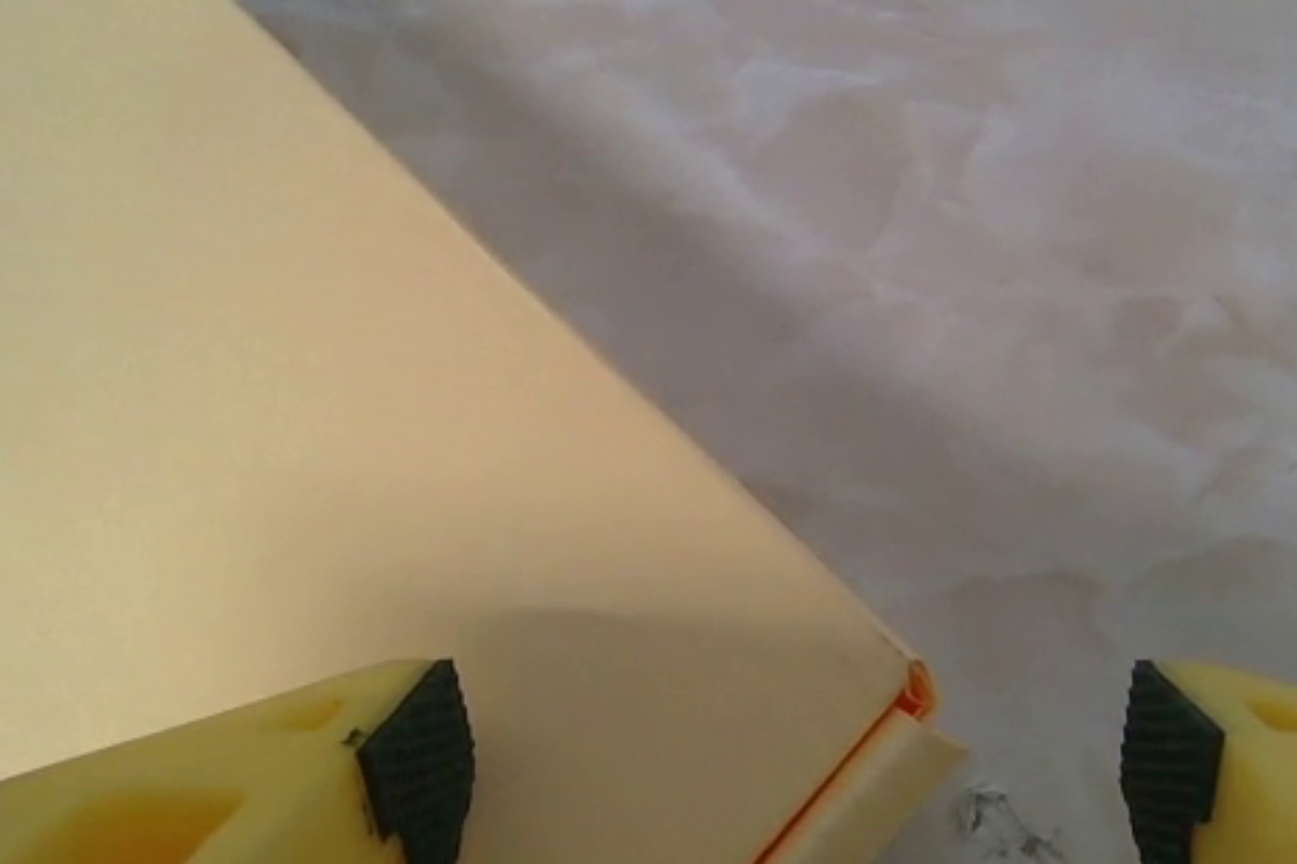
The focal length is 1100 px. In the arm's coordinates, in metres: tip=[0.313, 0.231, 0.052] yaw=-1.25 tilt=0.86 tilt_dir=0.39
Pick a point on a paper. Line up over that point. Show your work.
Paper: at (241, 432)
Going straight down, the gripper lands at: (799, 718)
Error right in the image ≈ -0.054 m
Error up in the image ≈ 0.027 m
Image right, in the arm's axes = (cos(yaw), sin(yaw)) = (cos(-1.25), sin(-1.25)) = (0.315, -0.949)
Image up, in the arm's axes = (-sin(yaw), cos(yaw)) = (0.949, 0.315)
Move = error right × image right + error up × image up = -0.054 × (0.315, -0.949) + 0.027 × (0.949, 0.315) = (0.009, 0.060) m
Target = tip + move = (0.313, 0.231) + (0.009, 0.060) = (0.322, 0.291) m
Distance to move = √(0.009² + 0.060²) = 0.061 m
Lined up before moving (within 0.02 m)? 0.061 ≥ 0.02, so no
